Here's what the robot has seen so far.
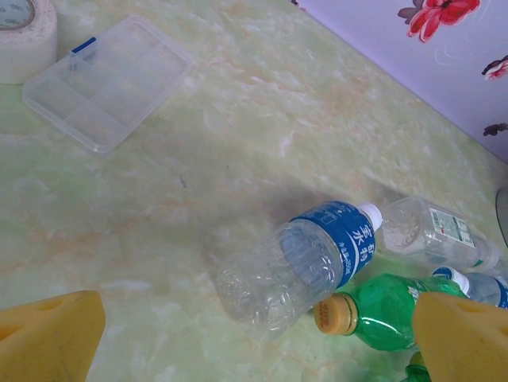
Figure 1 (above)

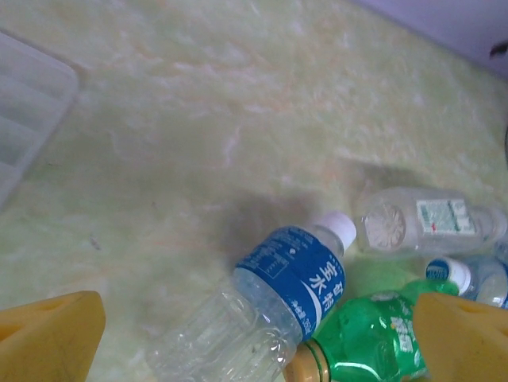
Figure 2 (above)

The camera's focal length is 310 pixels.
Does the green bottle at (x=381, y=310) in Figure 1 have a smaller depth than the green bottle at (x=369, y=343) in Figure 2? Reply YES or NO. NO
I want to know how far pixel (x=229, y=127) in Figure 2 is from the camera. 26.7 centimeters
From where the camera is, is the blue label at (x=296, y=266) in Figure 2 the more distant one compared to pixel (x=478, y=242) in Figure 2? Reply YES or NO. NO
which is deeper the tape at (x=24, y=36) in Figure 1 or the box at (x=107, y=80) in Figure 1 the box
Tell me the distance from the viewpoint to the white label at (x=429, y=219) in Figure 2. 24.5 centimeters
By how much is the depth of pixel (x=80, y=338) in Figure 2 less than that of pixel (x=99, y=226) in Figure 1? 12.6 centimeters
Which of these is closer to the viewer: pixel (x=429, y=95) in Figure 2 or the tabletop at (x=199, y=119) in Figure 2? the tabletop at (x=199, y=119) in Figure 2
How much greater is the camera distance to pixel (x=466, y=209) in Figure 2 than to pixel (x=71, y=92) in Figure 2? 5.9 centimeters
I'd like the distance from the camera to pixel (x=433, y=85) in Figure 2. 42.3 centimeters
